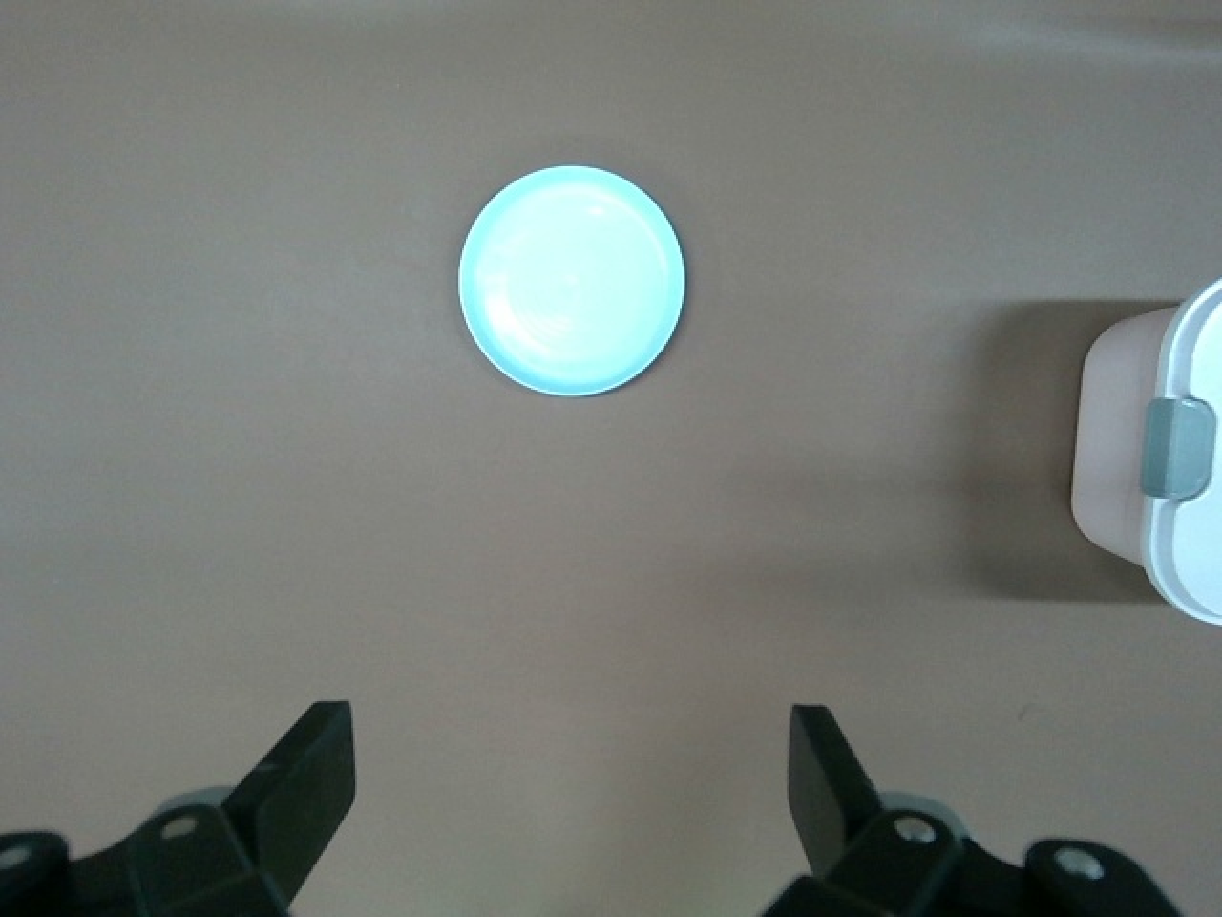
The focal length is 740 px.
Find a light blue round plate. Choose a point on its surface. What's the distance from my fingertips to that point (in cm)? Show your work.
Where the fingertips would meet: pixel (570, 746), depth ≈ 16.4 cm
Light blue round plate: pixel (569, 268), depth ≈ 61.6 cm
Forward = object depth - fingertip depth = 61.6 - 16.4 = 45.2 cm
Right of the fingertips ≈ -2.9 cm
Down from the fingertips ≈ -22.7 cm
Total distance = √(forward² + right² + down²) = √(45.2² + (-2.9)² + (-22.7)²) = 50.7 cm
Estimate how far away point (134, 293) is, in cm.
63.5
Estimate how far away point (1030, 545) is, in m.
0.64
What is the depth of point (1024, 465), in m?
0.63
